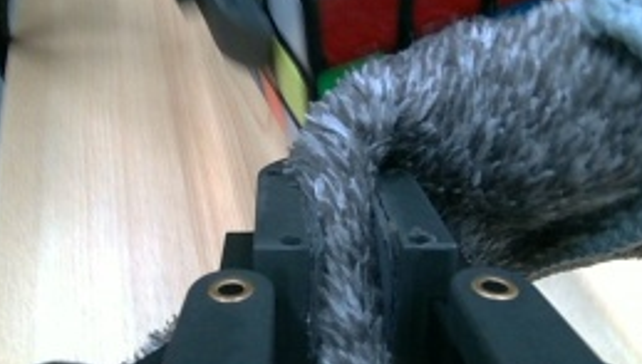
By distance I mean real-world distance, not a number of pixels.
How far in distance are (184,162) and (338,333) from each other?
0.176 meters

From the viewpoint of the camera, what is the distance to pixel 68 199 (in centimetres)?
22.2

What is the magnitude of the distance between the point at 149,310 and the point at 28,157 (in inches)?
3.96

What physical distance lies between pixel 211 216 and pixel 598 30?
165 millimetres

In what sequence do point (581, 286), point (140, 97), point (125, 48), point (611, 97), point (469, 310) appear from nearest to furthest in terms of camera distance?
point (469, 310) < point (611, 97) < point (581, 286) < point (140, 97) < point (125, 48)

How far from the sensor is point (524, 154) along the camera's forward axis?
8.9 cm

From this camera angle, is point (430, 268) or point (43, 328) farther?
point (43, 328)

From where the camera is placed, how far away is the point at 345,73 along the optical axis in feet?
0.283

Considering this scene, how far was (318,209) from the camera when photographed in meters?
0.084

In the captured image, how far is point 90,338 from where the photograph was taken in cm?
18.5

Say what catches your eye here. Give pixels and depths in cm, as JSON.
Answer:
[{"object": "grey cloth", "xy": [534, 142], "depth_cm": 8.9}]

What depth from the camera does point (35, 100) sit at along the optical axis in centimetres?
25.9

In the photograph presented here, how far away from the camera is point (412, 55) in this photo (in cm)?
8.6

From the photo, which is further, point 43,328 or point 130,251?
point 130,251

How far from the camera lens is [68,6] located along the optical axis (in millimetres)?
310

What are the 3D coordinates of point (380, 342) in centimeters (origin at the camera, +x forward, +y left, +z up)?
(7.8, -0.8, -2.3)

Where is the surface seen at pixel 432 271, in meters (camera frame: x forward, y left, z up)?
(0.074, -0.015, -0.012)
